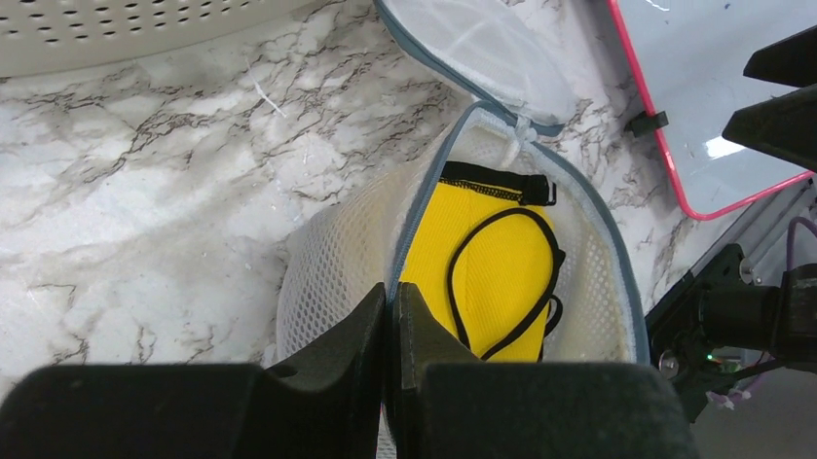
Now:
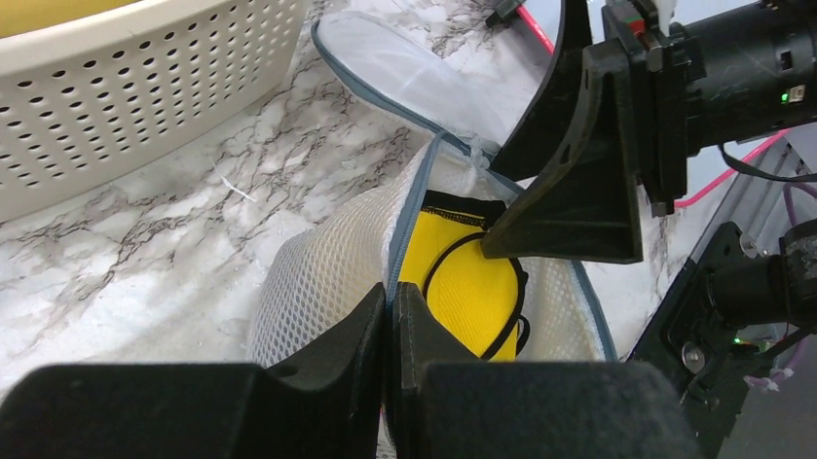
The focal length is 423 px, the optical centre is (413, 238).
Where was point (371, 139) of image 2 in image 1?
[417, 78]
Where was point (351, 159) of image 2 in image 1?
[391, 95]
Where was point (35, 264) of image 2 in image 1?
[40, 132]
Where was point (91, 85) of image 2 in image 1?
out of view
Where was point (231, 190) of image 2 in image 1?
[262, 98]
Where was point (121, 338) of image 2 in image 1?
[123, 232]
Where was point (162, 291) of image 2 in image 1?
[173, 191]
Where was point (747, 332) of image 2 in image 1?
[721, 350]
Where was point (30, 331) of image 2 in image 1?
[28, 204]
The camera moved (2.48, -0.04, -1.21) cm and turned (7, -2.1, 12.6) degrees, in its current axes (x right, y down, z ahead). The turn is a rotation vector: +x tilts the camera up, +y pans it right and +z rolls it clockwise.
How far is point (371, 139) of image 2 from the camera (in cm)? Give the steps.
Same point in image 1: (417, 78)
Lens distortion: small
With the camera's turn undone = (417, 78) rotated by (-7, 2.1, -12.6) degrees = (404, 136)
Disparity in x = 404 - 371 = 33 px
Pixels from centre = 404 - 413 = -9 px
Depth = (focal length · move right - pixels from centre · move ahead) / disparity = (423 · 2.48 - (-9) · (-1.21)) / 33 = (1049.04 - 10.89) / 33 = 1038.15 / 33 = 31.5 cm
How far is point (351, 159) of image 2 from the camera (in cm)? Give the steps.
Same point in image 1: (391, 95)
Lens distortion: small
With the camera's turn undone = (391, 95) rotated by (-7, 2.1, -12.6) degrees = (383, 157)
Disparity in x = 383 - 351 = 32 px
Pixels from centre = 383 - 413 = -30 px
Depth = (focal length · move right - pixels from centre · move ahead) / disparity = (423 · 2.48 - (-30) · (-1.21)) / 32 = (1049.04 - 36.3) / 32 = 1012.74 / 32 = 31.6 cm
